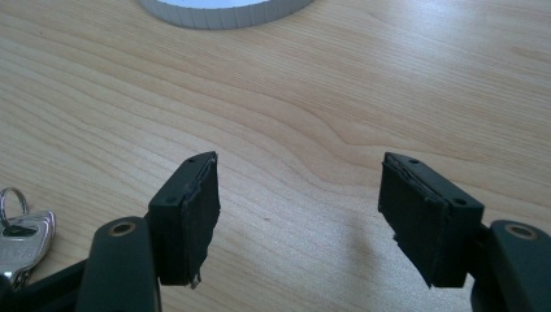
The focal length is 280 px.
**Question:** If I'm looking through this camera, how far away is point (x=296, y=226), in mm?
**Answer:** About 126 millimetres.

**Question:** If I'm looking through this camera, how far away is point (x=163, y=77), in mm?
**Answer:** About 177 millimetres.

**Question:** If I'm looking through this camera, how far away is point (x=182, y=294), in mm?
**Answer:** About 115 millimetres.

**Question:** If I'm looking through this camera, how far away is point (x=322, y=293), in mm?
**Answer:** About 113 millimetres.

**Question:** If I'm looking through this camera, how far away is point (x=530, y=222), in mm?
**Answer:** About 122 millimetres.

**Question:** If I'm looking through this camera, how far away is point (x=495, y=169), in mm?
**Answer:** About 135 millimetres.

